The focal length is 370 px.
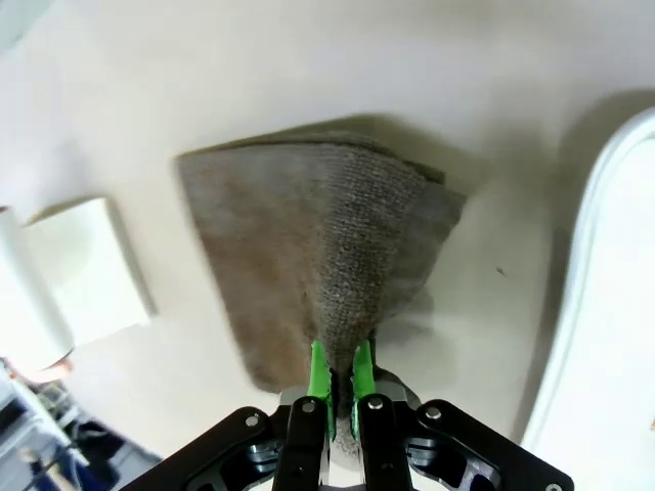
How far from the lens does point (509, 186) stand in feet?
0.465

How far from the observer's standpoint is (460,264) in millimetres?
167

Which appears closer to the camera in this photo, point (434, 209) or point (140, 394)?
point (434, 209)

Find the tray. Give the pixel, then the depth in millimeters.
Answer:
[593,297], 144 millimeters

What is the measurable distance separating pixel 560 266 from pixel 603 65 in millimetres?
90

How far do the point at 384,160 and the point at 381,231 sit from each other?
27 millimetres

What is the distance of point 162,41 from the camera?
0.549 feet

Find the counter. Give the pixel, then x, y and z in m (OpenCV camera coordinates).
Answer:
(307, 72), at (-0.009, -0.079, 0.151)

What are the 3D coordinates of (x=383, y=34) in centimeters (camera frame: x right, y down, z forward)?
(2.2, -8.8, 13.2)

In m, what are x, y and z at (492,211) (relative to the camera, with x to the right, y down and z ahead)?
(0.071, -0.018, 0.149)

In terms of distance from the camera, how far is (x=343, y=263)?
5.59 inches

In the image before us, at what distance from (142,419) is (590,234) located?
54.0 centimetres

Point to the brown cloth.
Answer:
(307, 257)

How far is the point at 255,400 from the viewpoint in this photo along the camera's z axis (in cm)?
29.0

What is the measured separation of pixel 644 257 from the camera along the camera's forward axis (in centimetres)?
12.6

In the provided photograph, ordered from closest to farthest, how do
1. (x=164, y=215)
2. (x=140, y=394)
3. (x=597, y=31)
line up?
(x=597, y=31) → (x=164, y=215) → (x=140, y=394)

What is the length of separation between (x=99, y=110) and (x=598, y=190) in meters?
0.288

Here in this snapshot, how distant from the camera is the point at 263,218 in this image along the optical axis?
0.183 meters

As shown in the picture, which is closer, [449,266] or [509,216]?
[509,216]

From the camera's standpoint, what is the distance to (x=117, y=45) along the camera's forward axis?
7.03 inches
